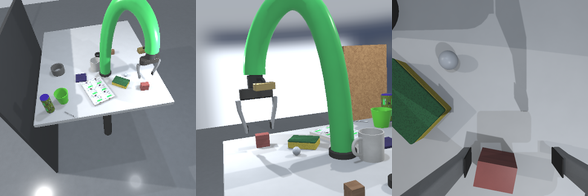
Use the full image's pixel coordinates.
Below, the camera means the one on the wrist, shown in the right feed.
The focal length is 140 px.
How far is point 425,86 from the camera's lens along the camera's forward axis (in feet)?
0.688

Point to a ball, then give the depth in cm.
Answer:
(448, 60), 19.8 cm

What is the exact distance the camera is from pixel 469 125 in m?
0.224

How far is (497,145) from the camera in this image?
221 mm

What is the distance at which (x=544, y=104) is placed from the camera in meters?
0.215

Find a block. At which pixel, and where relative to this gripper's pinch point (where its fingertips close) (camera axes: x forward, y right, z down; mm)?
(496,170), offset (27, -15, 30)

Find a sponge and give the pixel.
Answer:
(405, 100)

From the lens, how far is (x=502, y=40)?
0.218 metres

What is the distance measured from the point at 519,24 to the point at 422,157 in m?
0.258

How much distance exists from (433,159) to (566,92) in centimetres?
23.4

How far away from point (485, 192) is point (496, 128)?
102 mm

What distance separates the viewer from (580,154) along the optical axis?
0.212 m

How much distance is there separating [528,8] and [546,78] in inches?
4.43

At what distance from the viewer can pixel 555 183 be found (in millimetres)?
215

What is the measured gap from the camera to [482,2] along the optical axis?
0.721 feet

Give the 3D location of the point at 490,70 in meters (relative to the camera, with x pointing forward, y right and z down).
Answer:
(0.220, 0.001, -0.042)

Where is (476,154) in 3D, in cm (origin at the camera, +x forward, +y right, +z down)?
(22.4, -2.0, 8.9)
